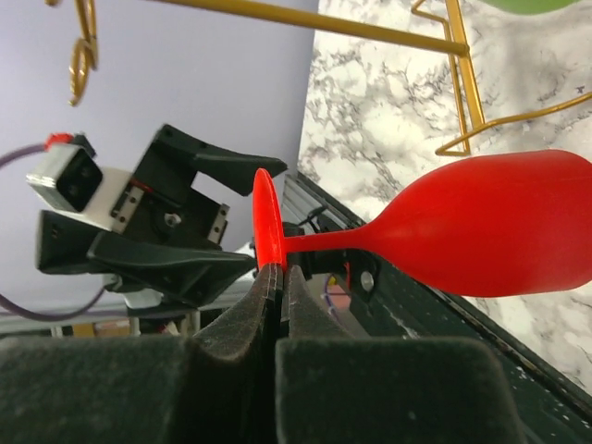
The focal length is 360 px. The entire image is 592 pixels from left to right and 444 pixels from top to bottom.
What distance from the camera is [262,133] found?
76.6 cm

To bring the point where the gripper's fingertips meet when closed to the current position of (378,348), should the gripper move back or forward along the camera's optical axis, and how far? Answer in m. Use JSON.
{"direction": "back", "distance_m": 0.116}

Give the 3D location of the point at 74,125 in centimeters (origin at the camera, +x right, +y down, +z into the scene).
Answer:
(-39.8, -17.6, 63.7)

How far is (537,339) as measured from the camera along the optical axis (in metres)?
0.31

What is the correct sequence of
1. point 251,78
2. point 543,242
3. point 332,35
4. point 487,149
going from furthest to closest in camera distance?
point 251,78 → point 332,35 → point 487,149 → point 543,242

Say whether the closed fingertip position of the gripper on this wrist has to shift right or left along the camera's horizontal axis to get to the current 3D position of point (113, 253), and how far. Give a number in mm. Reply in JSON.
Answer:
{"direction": "left", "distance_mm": 132}

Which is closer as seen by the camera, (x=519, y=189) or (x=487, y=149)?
(x=519, y=189)

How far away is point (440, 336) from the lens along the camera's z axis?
1.348ft

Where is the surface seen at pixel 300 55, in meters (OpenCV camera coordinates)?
(0.003, -0.341, 0.727)

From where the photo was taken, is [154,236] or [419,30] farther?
[419,30]

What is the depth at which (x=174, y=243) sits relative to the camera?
1.037 feet

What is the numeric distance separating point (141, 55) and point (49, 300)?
0.53 meters

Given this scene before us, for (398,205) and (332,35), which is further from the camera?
(332,35)

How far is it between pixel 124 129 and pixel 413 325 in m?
0.60

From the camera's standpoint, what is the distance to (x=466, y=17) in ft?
1.19

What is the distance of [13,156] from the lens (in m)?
0.28

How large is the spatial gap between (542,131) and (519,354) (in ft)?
0.64

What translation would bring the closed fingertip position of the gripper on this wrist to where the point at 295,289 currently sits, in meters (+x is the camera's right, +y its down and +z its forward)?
(0.005, 0.000, -0.038)

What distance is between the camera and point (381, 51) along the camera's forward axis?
1.615 feet

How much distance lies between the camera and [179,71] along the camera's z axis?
663mm

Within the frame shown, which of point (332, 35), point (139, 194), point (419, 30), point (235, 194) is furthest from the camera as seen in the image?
point (235, 194)

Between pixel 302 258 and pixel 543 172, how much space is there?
39.0cm

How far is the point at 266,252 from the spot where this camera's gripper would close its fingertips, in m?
0.03

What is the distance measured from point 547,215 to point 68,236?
14.19 inches

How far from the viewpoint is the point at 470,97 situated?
305 millimetres

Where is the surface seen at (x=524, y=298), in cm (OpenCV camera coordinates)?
(19.9, 6.5, 31.6)

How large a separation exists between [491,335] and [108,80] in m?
0.69
